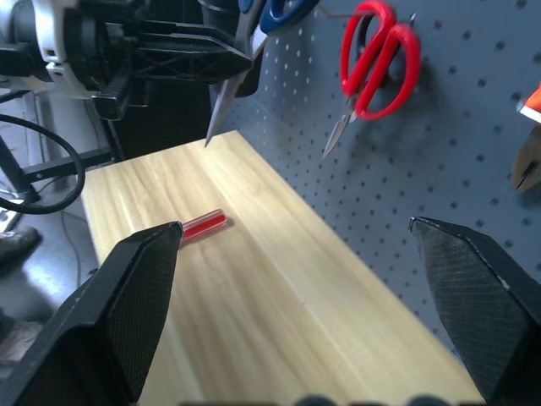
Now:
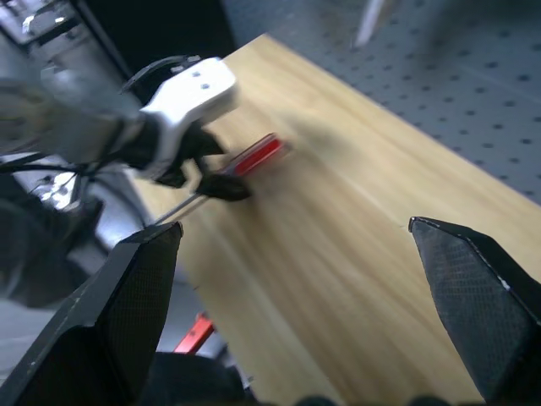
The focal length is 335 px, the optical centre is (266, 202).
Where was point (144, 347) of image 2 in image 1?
on the gripper
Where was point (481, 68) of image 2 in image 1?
[372, 196]
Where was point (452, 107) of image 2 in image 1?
[355, 220]
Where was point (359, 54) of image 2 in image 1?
[302, 164]
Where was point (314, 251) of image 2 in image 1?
[230, 311]
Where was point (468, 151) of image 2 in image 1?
[364, 256]
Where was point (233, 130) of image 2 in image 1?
[190, 199]
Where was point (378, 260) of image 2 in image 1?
[279, 328]
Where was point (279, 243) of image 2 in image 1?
[202, 299]
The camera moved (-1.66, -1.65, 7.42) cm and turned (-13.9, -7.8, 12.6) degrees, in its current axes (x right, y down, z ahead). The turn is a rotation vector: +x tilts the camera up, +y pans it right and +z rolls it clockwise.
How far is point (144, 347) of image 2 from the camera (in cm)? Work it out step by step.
Same point in image 1: it moves with the camera, so can't triangulate
Estimated depth ~ 7.4 cm
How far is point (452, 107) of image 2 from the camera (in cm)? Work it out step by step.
Same point in image 1: (355, 220)
Lens distortion: small
With the camera's turn undone = (355, 220) rotated by (13.9, 7.8, -12.6) degrees = (401, 111)
Disparity in x = 401 - 452 = -51 px
Pixels from centre = 401 - 266 = 135 px
Depth = (focal length * move right - pixels from centre * move ahead) / disparity = (335 * (-1.66) - 135 * 7.42) / (-51) = (-556.1 - 1001.7) / (-51) = -1557.8 / (-51) = 30.5 cm
